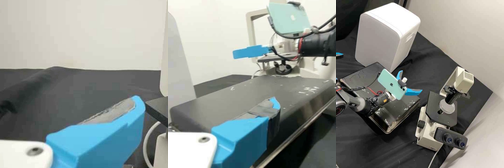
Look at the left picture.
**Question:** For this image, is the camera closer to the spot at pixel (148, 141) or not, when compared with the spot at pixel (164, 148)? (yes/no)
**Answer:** no

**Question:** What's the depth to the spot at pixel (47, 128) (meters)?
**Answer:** 0.491m

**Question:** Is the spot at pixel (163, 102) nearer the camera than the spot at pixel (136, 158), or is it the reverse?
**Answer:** the spot at pixel (163, 102)

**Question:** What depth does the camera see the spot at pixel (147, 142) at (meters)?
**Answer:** 0.400m

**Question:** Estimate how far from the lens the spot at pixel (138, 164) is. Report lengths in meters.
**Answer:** 0.359m

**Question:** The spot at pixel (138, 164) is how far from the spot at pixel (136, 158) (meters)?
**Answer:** 0.013m

